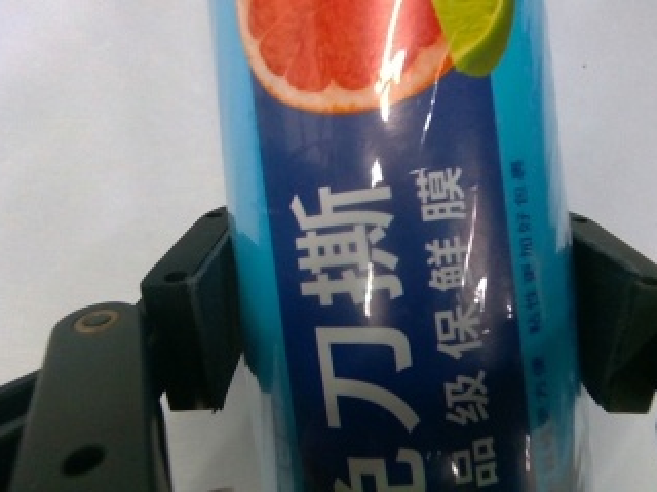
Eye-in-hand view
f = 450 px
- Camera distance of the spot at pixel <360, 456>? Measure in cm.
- approx. 7 centimeters
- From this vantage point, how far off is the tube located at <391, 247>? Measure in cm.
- approx. 7 centimeters
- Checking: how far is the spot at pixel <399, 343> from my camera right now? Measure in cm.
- approx. 7 centimeters
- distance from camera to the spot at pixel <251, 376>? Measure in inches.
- approx. 3 inches
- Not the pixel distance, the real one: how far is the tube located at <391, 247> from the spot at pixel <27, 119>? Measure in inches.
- approx. 4 inches
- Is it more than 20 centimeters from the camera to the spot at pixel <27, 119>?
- no
